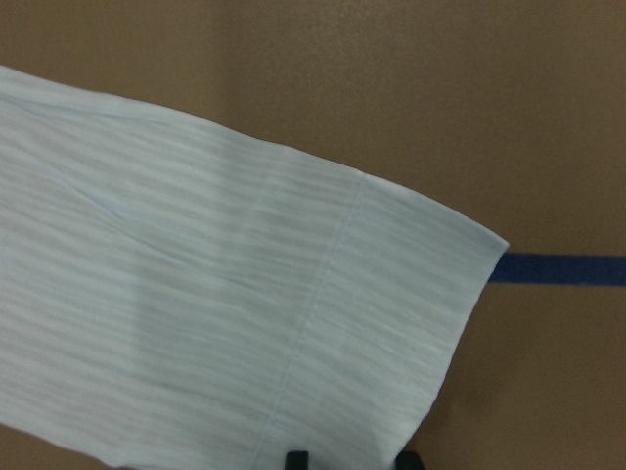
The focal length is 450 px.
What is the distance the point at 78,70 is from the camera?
151 millimetres

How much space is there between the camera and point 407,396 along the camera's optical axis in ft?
0.50

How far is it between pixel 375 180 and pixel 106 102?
94 millimetres

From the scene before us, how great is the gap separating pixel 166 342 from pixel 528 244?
126 mm

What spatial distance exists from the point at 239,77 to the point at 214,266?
63 millimetres

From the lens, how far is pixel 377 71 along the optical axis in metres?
0.15

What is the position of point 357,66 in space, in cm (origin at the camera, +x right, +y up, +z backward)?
(1.4, 5.5, -14.9)

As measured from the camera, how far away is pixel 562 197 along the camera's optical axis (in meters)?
0.15

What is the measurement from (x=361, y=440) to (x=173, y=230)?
95mm

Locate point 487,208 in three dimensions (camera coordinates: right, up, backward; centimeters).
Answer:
(5.7, 0.8, -15.0)

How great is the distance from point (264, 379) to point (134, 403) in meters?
0.04

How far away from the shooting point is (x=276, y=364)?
15.3cm

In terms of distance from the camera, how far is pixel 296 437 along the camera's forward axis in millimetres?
154

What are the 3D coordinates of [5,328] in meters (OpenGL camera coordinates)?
(-0.106, -0.033, -0.154)

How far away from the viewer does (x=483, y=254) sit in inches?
5.89

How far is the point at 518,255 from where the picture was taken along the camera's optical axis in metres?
0.15

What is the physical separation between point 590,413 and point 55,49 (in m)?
0.22

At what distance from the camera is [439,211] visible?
0.491 ft
